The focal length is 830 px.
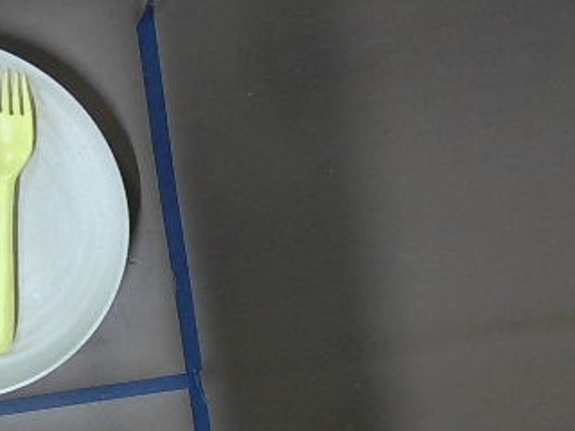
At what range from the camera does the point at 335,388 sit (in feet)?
1.654

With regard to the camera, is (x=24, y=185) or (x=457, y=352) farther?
(x=457, y=352)

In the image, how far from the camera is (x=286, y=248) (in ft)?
1.574

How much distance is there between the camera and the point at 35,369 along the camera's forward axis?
0.459m

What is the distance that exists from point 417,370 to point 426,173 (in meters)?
0.120

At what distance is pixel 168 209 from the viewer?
18.28 inches

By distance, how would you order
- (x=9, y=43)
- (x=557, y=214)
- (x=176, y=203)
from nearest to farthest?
1. (x=9, y=43)
2. (x=176, y=203)
3. (x=557, y=214)

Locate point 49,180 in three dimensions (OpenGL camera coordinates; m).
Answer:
(-0.131, 0.020, -0.448)

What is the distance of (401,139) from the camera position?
0.476 metres

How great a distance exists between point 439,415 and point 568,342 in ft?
0.290

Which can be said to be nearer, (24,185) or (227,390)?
(24,185)

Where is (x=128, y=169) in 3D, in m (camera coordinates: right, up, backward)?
(-0.088, 0.026, -0.456)

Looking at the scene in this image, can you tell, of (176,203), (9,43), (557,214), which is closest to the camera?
(9,43)

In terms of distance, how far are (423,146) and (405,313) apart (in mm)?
99

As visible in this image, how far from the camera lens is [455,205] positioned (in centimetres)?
49.0

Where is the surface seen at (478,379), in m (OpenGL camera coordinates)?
(0.114, -0.099, -0.517)

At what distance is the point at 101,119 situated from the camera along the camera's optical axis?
0.447 m

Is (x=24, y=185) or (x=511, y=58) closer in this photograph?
(x=24, y=185)

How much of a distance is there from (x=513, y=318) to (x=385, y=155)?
128 mm

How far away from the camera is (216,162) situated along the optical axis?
1.517 feet

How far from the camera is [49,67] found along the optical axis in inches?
17.19

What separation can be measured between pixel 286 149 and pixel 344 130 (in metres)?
0.033

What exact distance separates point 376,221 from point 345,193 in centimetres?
2.5
